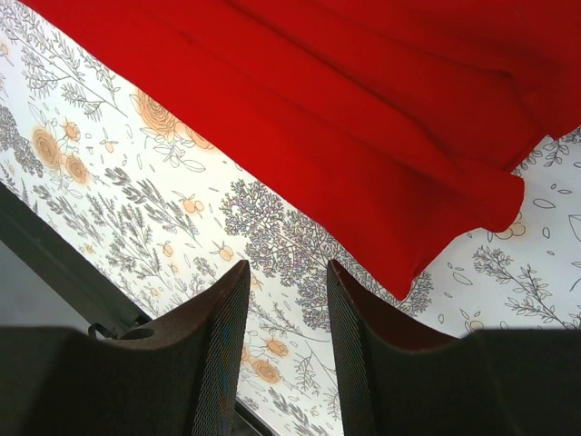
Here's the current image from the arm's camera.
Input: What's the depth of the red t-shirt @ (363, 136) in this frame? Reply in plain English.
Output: The depth of the red t-shirt @ (363, 136) is 181 millimeters.
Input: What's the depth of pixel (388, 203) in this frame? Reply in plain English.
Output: The depth of pixel (388, 203) is 193 millimeters.
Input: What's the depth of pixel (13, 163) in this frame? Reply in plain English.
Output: The depth of pixel (13, 163) is 389 millimeters.
